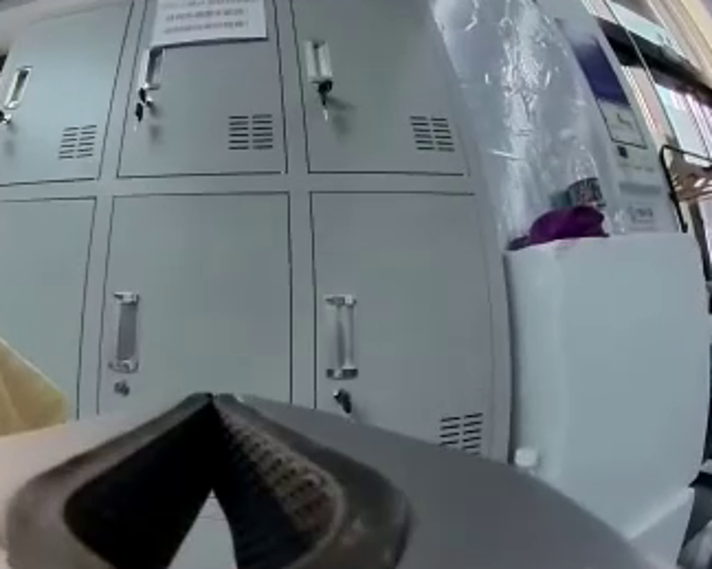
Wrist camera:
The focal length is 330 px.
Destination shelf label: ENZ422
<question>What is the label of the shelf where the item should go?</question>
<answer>The destination shelf label is ENZ422.</answer>
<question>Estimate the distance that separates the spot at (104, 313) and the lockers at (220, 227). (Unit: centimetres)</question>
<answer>Just about 20.3 centimetres.</answer>
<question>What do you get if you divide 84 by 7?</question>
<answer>Dividing 84 by 7 gives 12.</answer>
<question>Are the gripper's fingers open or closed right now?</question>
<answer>The gripper looks closed, with its fingertips meeting.</answer>
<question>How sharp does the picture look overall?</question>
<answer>Somewhat soft and slightly blurry</answer>
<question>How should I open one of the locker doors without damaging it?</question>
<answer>Make sure it is unlocked, then grip the handle and pull gently without forcing it.</answer>
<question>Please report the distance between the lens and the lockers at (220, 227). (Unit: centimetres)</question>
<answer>The lockers at (220, 227) sits about 41.9 centimetres away.</answer>
